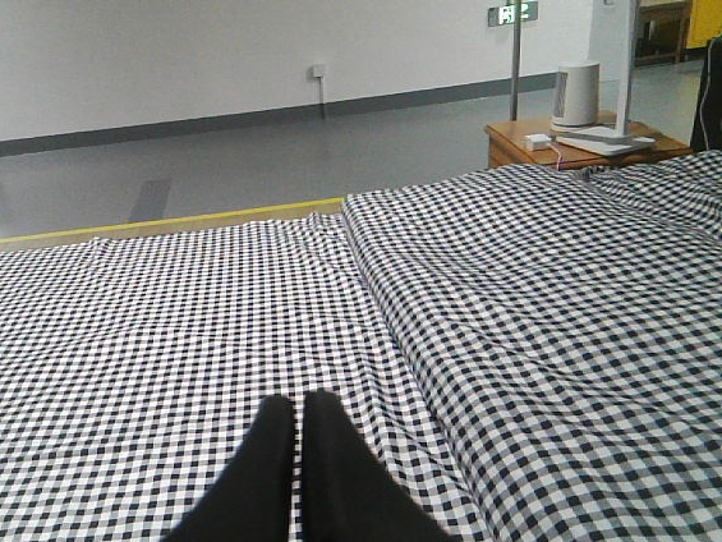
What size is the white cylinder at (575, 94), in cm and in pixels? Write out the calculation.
Real size ≈ 17.9 cm
Edge pixels: (575, 63), (575, 127)
Apparent size = 127 - 63 = 64 px
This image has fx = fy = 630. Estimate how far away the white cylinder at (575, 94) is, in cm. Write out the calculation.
Distance = focal length · real size / apparent size = 630 · 17.9 / 64 = 176.2 cm
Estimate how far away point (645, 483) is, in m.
0.563
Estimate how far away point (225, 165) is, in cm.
388.1
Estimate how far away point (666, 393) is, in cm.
67.0
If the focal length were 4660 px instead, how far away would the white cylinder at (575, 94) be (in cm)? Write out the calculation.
Distance = focal length · real size / apparent size = 4660 · 17.9 / 64 = 1303.3 cm
